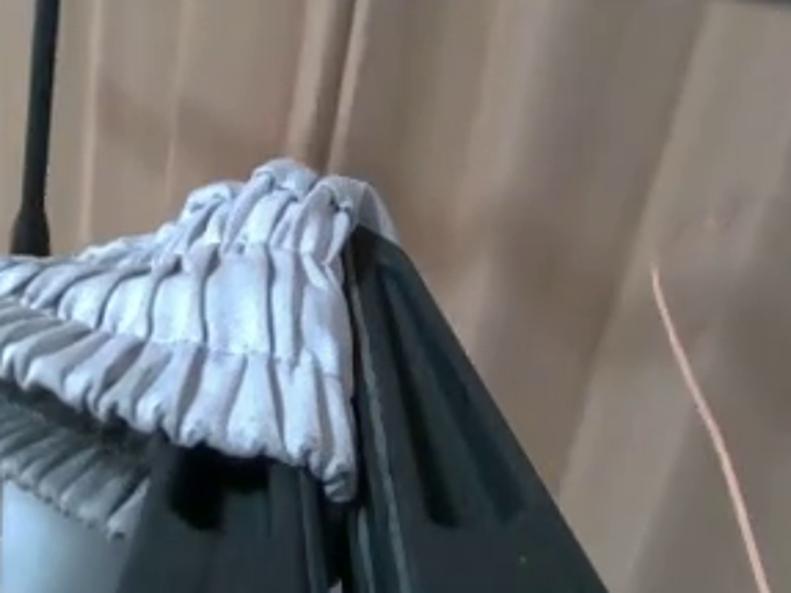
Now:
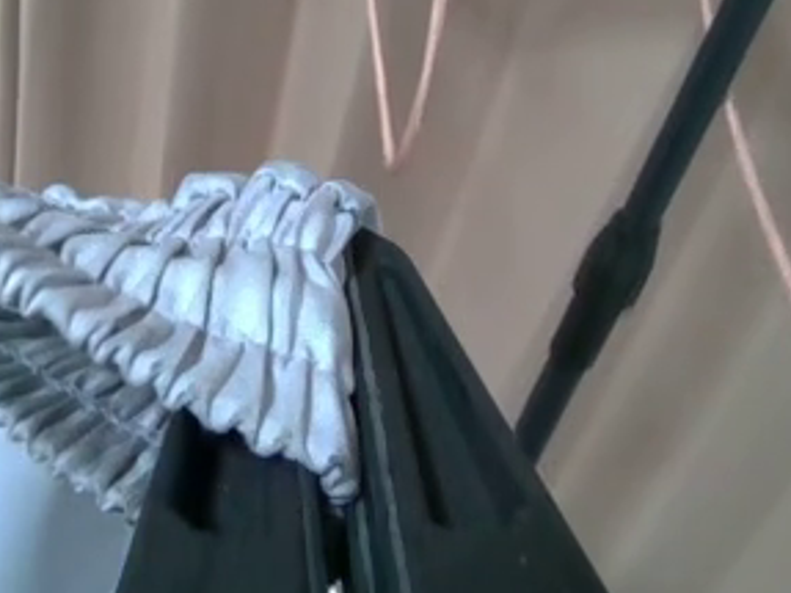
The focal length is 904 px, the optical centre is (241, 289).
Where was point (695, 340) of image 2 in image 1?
out of view
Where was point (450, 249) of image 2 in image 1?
out of view
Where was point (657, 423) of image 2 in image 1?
out of view
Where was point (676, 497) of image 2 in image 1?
out of view
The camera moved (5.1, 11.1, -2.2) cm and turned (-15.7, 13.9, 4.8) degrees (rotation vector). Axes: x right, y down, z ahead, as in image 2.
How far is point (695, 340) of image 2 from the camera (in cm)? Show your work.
Match in image 1: out of view, so can't triangulate
Depth ≈ 77.6 cm
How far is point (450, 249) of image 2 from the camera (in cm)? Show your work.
Match in image 1: out of view, so can't triangulate
Depth ≈ 82.3 cm
